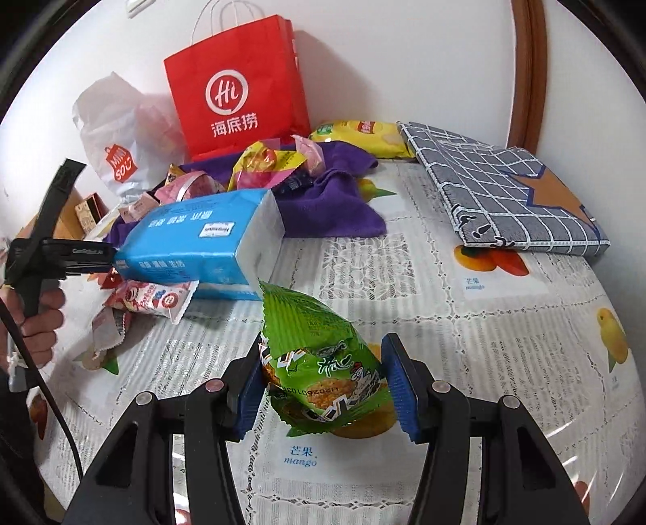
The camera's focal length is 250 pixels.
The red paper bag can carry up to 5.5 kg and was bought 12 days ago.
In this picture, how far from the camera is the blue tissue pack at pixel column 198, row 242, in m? about 0.158 metres
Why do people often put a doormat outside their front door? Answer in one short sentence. It lets people wipe dirt off their shoes before they come in.
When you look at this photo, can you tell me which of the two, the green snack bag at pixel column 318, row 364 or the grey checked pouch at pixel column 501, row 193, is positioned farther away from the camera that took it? the grey checked pouch
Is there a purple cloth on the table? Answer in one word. Yes
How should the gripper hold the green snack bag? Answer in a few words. Gently, without crushing the contents.
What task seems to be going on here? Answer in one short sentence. A gripper seems to be picking up or placing a snack packet on a table.
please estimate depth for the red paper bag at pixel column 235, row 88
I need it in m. about 0.299 metres
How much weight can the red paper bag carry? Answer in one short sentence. The red paper bag can carry up to 5.5 kg.
